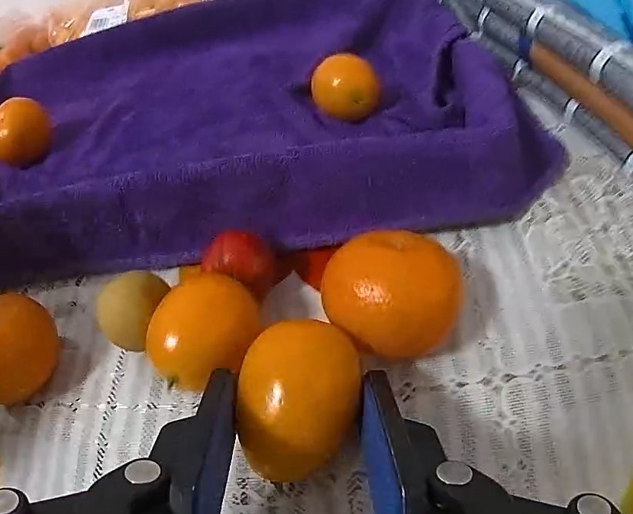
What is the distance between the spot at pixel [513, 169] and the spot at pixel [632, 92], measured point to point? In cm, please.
6.9 centimeters
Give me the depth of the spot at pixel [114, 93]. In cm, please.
28.4 centimeters
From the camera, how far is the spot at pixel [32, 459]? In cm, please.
12.6 centimeters
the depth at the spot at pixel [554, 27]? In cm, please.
17.7 centimeters
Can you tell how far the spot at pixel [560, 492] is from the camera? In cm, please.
10.0 centimeters
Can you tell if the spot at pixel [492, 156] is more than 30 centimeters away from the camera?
no
